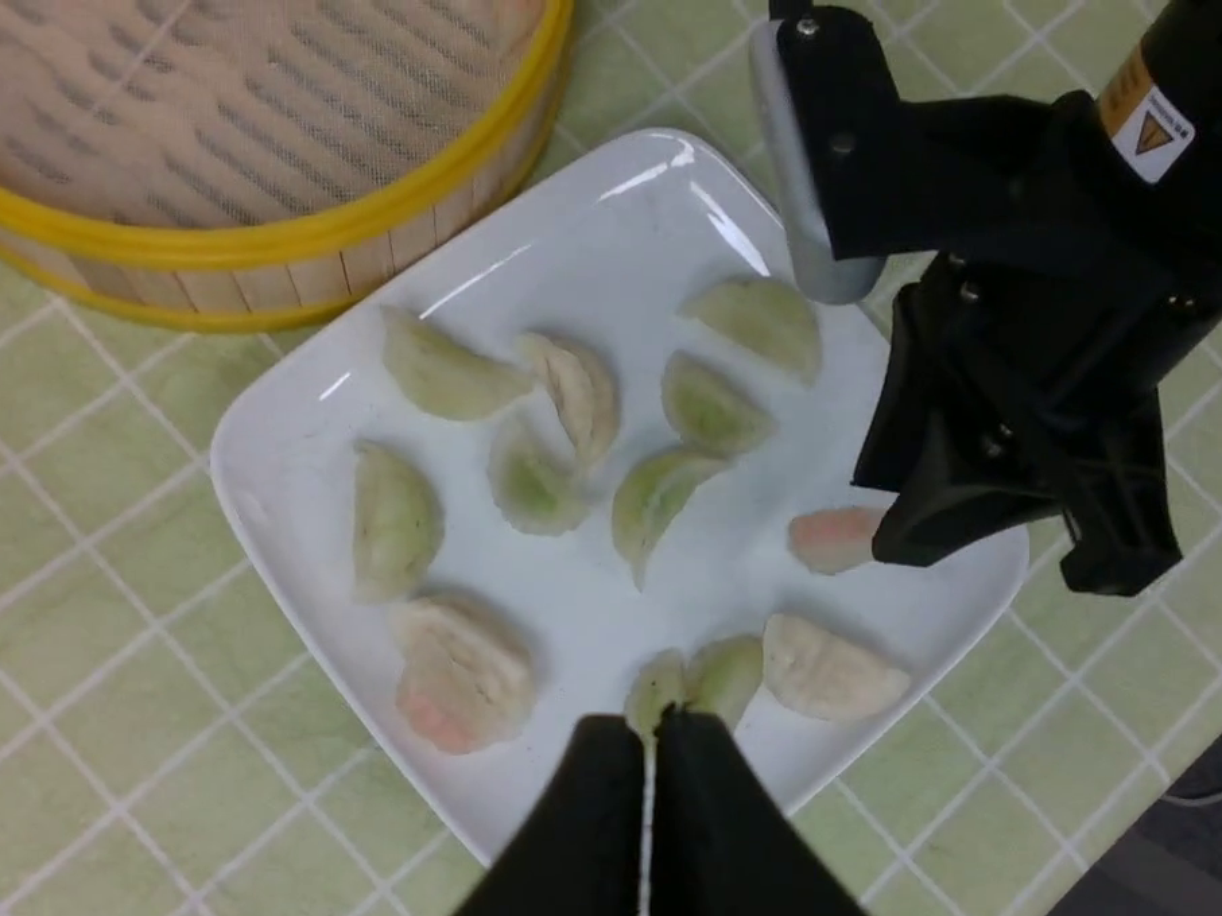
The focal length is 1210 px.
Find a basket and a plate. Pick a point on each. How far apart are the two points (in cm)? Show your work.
Basket: at (209, 156), depth ≈ 43.3 cm
Plate: at (647, 224), depth ≈ 47.2 cm
Difference in the image plane ≈ 15.7 cm
Depth difference = 47.2 − 43.3 = 3.9 cm
Distance = √(difference in the image plane² + depth difference²) = √(15.7² + 3.9²) = 16.2 cm
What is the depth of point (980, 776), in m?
0.451
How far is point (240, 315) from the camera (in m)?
0.435
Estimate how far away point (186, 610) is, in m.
0.424
